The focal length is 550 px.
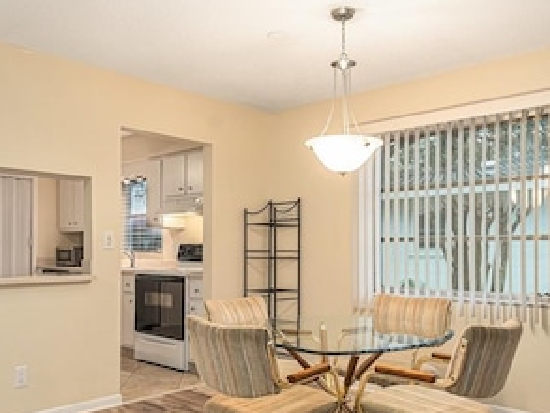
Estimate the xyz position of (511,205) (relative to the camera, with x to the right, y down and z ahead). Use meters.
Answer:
(1.58, 0.01, 3.86)

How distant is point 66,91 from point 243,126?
1779 mm

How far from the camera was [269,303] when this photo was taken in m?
5.12

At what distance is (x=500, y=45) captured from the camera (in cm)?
375

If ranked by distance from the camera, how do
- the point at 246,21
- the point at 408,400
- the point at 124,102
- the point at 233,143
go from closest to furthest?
the point at 408,400 → the point at 246,21 → the point at 124,102 → the point at 233,143

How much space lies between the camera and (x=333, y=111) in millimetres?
4878

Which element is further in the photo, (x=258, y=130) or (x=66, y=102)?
(x=258, y=130)

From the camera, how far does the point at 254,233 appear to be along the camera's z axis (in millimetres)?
5205

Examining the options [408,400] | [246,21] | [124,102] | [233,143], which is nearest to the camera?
[408,400]

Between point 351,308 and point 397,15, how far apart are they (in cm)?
237

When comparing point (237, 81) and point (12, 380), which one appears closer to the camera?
point (12, 380)

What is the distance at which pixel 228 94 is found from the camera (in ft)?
15.6

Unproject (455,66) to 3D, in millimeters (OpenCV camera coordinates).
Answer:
(1271, -985, 4134)

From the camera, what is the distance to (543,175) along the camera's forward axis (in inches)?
149

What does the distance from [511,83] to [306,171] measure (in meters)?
1.80

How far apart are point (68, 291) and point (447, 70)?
3.16 meters

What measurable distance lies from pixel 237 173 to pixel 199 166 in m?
0.65

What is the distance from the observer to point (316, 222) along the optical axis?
4.94 metres

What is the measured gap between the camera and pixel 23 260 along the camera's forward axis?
6213mm

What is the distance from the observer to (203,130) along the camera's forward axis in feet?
15.6

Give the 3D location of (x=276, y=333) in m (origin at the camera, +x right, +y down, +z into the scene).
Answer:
(0.00, 0.69, 2.94)

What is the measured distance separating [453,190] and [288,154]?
5.43 feet

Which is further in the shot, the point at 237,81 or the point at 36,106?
the point at 237,81
